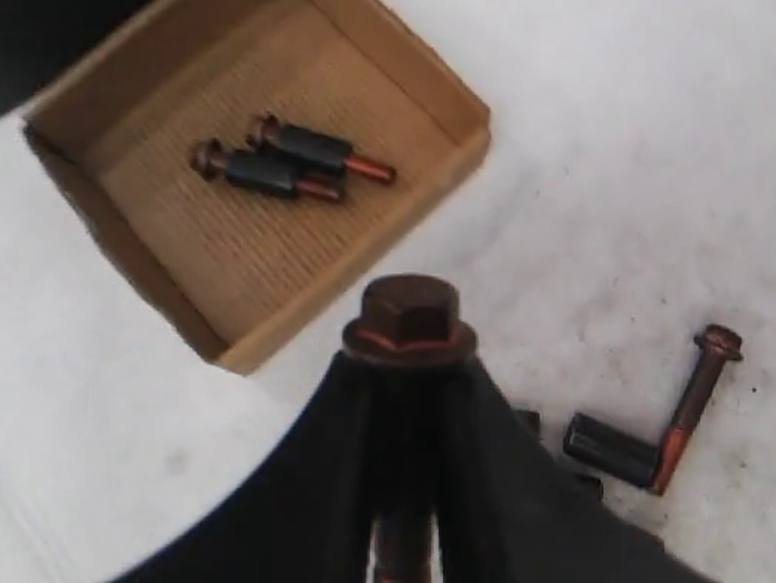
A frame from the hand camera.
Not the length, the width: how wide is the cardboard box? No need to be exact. Roughly 17 cm.
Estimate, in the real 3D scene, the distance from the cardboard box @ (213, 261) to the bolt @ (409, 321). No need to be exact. Roughly 26 cm.
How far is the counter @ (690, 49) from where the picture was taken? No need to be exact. Roughly 37 cm.
